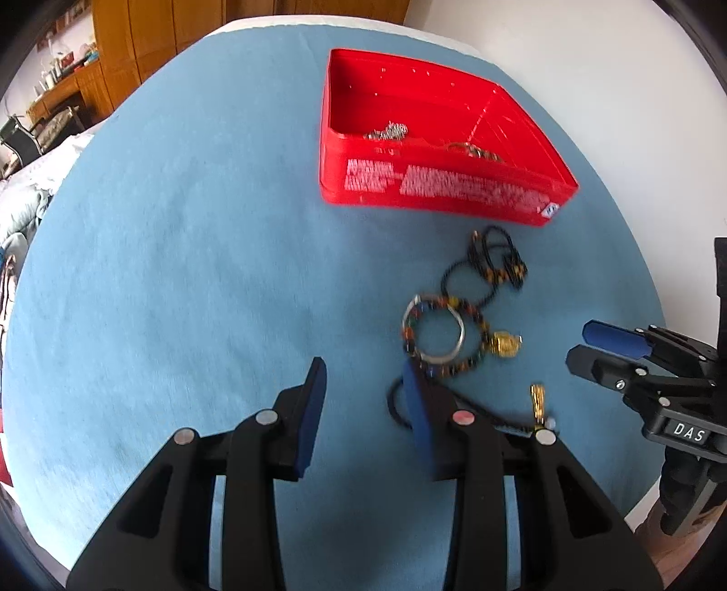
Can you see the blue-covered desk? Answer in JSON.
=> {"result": true}
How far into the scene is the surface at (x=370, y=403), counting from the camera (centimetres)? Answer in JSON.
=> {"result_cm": 15.6}
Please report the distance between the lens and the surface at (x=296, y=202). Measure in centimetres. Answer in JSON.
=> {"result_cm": 20.7}
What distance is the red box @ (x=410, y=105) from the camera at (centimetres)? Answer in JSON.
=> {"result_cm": 30.8}
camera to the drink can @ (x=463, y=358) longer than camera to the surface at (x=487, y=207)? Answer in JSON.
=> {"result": null}
